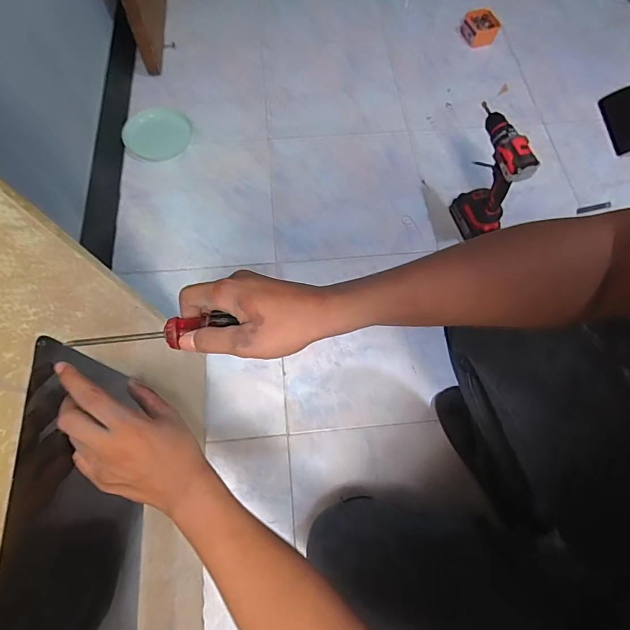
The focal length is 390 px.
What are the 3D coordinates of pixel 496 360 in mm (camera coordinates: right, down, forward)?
(198, 49, 423)

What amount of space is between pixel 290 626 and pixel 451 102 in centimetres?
137.7

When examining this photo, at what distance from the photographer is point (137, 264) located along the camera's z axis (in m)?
0.952

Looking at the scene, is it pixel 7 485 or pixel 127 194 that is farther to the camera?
pixel 127 194

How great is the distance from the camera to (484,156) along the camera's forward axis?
1123mm

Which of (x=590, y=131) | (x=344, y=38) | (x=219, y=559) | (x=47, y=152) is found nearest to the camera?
(x=219, y=559)

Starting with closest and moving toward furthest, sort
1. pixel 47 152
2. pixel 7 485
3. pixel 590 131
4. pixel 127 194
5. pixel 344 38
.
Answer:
pixel 7 485, pixel 47 152, pixel 127 194, pixel 590 131, pixel 344 38

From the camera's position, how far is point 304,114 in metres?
1.191

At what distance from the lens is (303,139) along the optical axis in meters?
1.166

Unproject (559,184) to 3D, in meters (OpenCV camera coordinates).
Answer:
(0.674, -0.360, 1.071)

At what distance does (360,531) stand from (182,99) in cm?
128.1

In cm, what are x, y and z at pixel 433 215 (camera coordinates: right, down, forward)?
(31.6, -26.8, 104.1)

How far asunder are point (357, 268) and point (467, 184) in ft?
1.388

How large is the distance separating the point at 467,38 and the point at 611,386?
4.787 feet

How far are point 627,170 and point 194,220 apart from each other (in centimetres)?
122.2

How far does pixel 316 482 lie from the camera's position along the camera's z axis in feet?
2.492

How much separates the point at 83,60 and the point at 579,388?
1.134 meters

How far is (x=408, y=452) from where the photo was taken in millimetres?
796

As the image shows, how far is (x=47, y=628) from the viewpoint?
2.105 feet

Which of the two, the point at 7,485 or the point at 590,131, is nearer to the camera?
the point at 7,485

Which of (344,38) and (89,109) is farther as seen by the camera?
(344,38)

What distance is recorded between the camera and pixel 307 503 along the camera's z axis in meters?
0.756

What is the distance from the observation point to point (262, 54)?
1.320 metres
